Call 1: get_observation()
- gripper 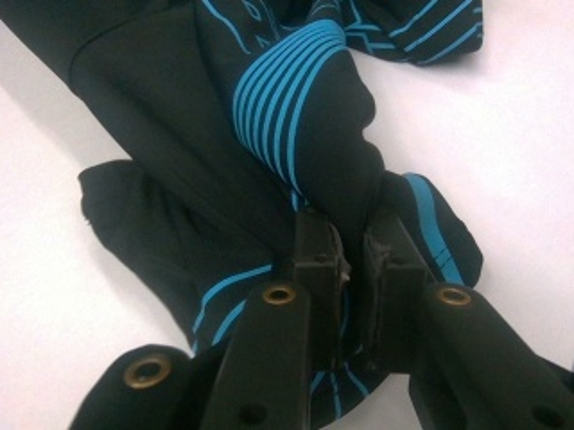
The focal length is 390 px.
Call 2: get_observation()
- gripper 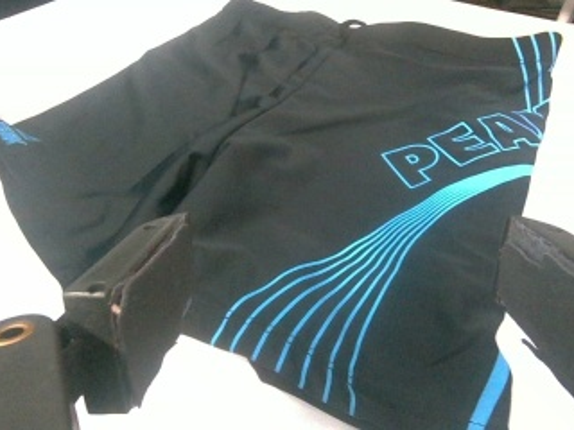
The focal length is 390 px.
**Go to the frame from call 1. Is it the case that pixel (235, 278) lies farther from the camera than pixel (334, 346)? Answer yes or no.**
yes

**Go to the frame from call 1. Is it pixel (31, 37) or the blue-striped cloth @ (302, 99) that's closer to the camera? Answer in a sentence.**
The blue-striped cloth @ (302, 99) is in front.

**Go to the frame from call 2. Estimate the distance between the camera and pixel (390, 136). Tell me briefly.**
26.4 cm.

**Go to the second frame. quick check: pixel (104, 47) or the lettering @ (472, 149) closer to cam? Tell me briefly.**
The lettering @ (472, 149), it seems.

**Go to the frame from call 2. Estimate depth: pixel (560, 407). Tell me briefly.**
Close to 14.9 cm.

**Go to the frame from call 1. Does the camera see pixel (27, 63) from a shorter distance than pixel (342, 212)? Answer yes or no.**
no

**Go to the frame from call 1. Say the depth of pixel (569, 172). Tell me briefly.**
15.1 cm or so.

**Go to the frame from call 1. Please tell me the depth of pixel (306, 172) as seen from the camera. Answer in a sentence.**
I'd say 9.5 cm.

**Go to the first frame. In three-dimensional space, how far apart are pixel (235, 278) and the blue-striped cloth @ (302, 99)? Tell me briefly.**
Roughly 5.1 cm in a straight line.

